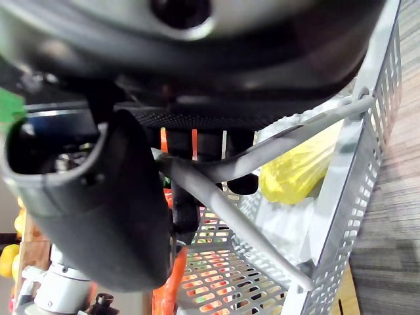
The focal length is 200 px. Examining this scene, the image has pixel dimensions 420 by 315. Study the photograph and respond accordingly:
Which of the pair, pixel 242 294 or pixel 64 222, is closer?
pixel 64 222

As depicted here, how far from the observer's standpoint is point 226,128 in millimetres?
78

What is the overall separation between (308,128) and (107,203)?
96mm

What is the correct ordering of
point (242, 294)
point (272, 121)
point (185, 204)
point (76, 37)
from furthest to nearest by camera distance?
point (242, 294) > point (185, 204) > point (272, 121) > point (76, 37)

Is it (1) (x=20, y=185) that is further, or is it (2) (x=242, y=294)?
(2) (x=242, y=294)

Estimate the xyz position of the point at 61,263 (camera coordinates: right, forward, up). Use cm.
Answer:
(-15.1, 19.6, -10.3)

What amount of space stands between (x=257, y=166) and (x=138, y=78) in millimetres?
63

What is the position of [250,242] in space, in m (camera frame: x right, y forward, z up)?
(0.018, 0.094, -0.039)

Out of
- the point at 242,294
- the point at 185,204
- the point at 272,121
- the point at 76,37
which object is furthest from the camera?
the point at 242,294

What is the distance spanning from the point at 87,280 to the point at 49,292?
3.5 centimetres

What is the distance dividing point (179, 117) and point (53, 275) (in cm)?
22.9

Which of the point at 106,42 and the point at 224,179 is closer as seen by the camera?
the point at 106,42

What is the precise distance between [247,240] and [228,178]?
0.104ft

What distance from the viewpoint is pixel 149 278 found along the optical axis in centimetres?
7.2

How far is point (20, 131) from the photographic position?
4.6 centimetres

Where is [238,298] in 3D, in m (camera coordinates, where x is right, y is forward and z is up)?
(0.030, 0.240, -0.168)

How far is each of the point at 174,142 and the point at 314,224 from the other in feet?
0.383

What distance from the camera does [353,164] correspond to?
0.451 feet

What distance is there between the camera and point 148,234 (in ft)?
0.213

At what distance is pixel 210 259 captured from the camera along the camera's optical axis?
31.9 centimetres

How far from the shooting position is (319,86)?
0.055m

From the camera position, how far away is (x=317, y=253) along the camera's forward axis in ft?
0.461

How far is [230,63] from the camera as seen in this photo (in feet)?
0.143
